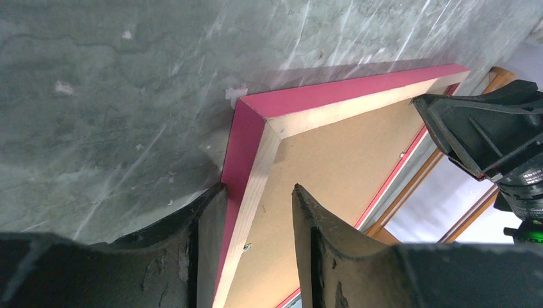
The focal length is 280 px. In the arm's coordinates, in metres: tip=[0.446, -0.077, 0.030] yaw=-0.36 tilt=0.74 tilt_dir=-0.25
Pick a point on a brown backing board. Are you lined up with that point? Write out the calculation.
Brown backing board: pixel (338, 158)
Going straight down, the gripper lands at: (259, 188)
Error right in the image: about 0.089 m
Error up in the image: about -0.047 m, after correcting for the viewing angle (in raw pixels, the point is above the landing spot)
Image right, in the arm's axes = (cos(yaw), sin(yaw)) = (cos(-0.36), sin(-0.36)) = (0.936, -0.352)
Image up, in the arm's axes = (-sin(yaw), cos(yaw)) = (0.352, 0.936)
Move = error right * image right + error up * image up = 0.089 * (0.936, -0.352) + (-0.047) * (0.352, 0.936) = (0.067, -0.075) m
Target = tip + move = (0.446, -0.077) + (0.067, -0.075) = (0.513, -0.152) m
Distance to move = sqrt(0.067^2 + (-0.075)^2) = 0.101 m
Lined up (within 0.02 m)? 0.101 >= 0.02, so no
